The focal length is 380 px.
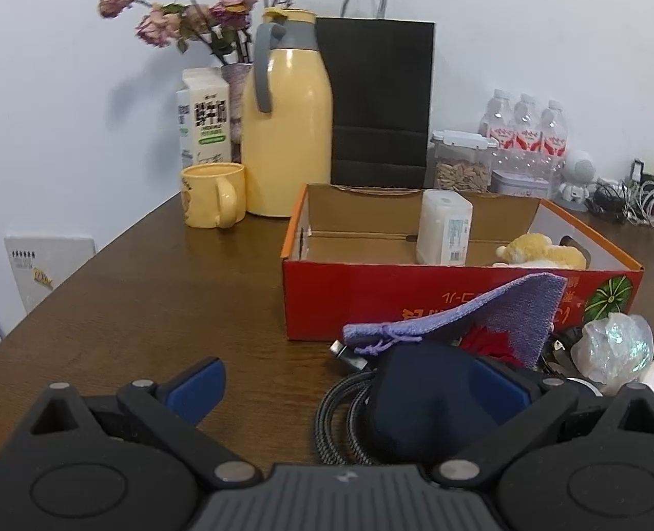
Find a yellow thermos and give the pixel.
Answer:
(287, 121)

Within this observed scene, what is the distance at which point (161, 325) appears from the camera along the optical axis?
32.0 centimetres

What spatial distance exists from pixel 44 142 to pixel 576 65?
134.3 cm

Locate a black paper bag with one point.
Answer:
(380, 102)

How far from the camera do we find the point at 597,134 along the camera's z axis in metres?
0.697

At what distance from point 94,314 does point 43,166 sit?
2.684 ft

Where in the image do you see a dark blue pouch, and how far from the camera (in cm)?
[427, 400], 18.5 cm

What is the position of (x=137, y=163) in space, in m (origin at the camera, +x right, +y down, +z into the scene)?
(-0.456, -0.242, 0.818)

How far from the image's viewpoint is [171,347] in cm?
29.3

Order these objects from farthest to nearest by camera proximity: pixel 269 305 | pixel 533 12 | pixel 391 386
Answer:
pixel 533 12, pixel 269 305, pixel 391 386

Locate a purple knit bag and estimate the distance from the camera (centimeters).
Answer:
(516, 311), 23.0 centimeters

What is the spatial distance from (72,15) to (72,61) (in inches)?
5.11

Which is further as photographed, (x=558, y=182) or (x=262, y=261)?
(x=558, y=182)

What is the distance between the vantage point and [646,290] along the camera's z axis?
0.384 metres

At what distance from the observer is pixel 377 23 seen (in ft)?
1.866

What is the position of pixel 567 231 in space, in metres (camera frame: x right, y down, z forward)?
(0.297, -0.043, 0.408)

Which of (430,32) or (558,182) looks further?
(558,182)

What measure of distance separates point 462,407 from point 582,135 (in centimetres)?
82.5

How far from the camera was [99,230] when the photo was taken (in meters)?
0.899

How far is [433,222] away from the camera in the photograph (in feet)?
1.266

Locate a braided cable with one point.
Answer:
[324, 422]

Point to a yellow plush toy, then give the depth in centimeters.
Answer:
(540,251), 35.4 centimeters

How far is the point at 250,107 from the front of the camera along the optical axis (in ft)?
1.693
